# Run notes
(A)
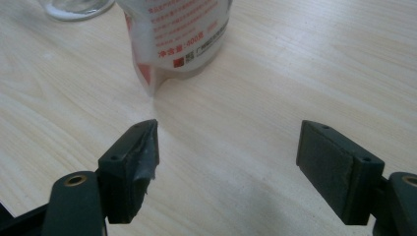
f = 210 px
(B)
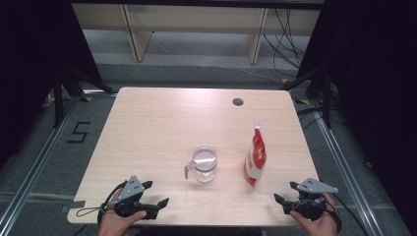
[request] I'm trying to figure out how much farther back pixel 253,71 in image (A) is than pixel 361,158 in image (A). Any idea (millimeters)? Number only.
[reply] 123
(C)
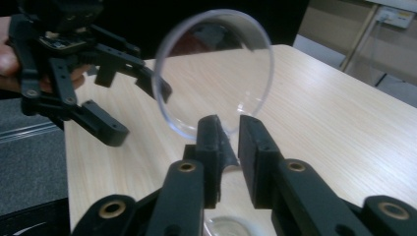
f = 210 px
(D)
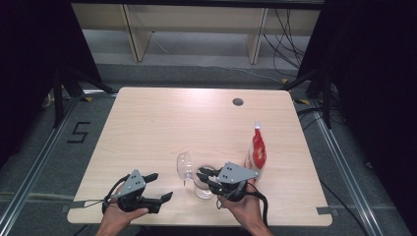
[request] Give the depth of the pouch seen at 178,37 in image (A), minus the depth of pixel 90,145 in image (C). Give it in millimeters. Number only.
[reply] -133
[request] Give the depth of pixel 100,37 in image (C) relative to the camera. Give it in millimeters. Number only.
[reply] 221
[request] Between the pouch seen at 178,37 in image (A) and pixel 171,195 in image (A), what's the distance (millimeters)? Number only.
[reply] 101
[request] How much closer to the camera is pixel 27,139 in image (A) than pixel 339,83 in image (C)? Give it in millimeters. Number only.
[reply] 317
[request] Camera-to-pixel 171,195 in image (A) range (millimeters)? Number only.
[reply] 133
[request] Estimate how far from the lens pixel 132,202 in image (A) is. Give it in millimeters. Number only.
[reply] 68
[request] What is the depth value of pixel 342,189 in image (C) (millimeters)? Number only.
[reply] 254
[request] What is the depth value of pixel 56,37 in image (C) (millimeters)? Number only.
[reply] 182
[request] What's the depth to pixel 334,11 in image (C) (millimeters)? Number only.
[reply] 1362
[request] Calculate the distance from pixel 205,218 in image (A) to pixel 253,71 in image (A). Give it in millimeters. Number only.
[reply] 126
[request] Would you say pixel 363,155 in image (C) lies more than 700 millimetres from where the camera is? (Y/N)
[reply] N.
